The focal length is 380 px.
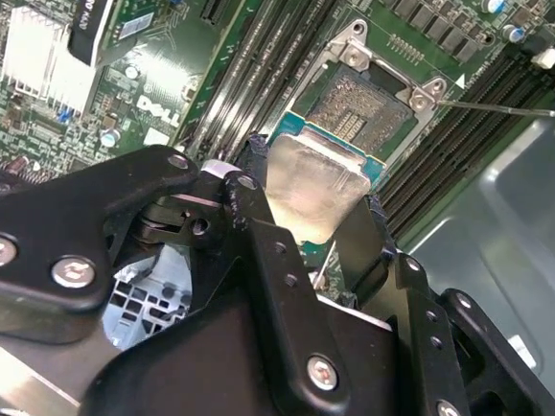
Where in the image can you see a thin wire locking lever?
(497, 107)

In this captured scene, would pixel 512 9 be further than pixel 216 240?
Yes

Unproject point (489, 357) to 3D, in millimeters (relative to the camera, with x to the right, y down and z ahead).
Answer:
(54, 38, 95)

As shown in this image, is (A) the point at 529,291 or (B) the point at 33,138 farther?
(B) the point at 33,138

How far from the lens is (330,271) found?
0.959ft

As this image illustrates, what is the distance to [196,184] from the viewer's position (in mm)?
109

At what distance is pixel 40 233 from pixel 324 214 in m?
0.107

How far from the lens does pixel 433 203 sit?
0.252 metres

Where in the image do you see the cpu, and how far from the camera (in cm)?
[312, 176], 14.3 cm

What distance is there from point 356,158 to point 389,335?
7.3 centimetres

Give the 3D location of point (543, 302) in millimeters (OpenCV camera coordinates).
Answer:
(122, 43, 170)

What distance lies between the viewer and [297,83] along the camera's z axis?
0.693ft

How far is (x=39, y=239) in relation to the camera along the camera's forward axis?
0.063 meters

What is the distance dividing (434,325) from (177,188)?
7.2 cm

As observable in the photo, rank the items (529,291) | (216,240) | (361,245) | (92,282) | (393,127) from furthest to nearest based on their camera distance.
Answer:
(393,127), (529,291), (361,245), (216,240), (92,282)

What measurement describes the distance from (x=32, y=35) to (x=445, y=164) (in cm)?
24.2

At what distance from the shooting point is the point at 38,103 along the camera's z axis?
22.4 cm

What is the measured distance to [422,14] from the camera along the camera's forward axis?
0.186 meters

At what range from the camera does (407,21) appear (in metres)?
0.190
